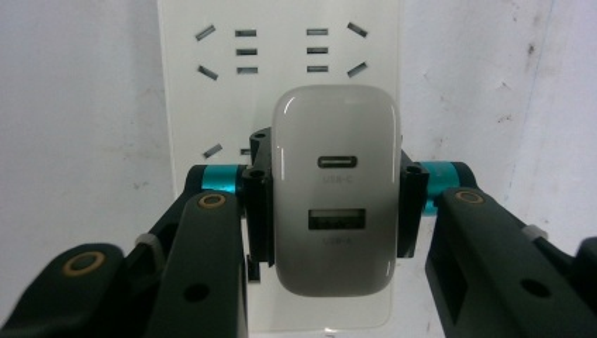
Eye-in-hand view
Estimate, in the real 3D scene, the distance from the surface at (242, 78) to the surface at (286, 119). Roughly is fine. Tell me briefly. Roughly 0.06 m in a straight line.
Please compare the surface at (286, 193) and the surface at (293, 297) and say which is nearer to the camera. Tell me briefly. The surface at (286, 193), I think.
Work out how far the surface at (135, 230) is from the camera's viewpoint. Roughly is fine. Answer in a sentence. I'd say 0.15 m.
